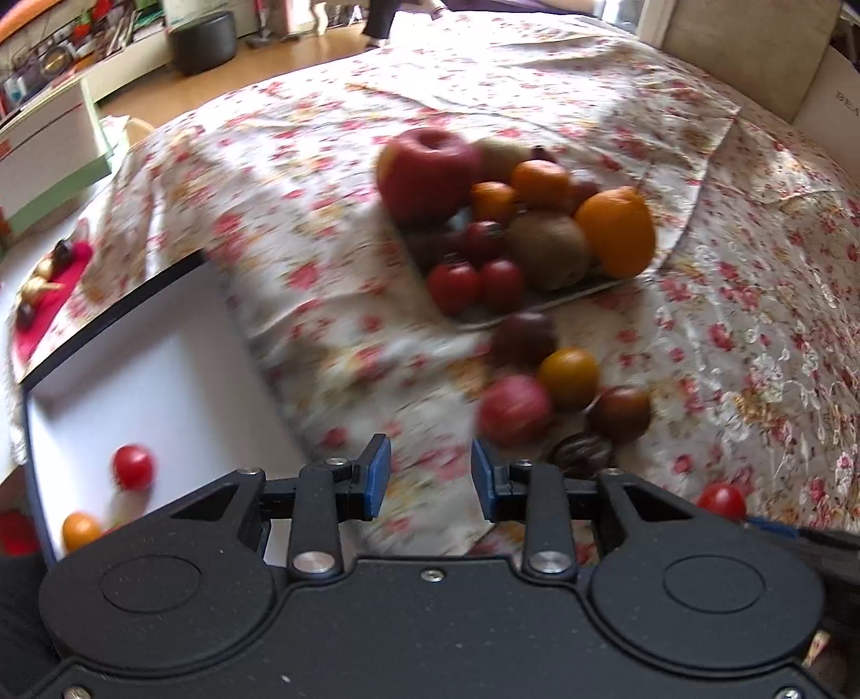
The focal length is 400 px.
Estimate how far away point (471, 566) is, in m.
0.061
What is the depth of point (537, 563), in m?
0.060
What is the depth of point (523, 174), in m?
0.256
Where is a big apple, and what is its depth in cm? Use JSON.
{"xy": [424, 172], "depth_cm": 23.7}
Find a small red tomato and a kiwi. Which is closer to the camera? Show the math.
Small red tomato: at (133, 466), depth ~ 19.5 cm
Kiwi: at (547, 249), depth ~ 25.0 cm
Compare the depths: 19.5 < 25.0
Answer: small red tomato
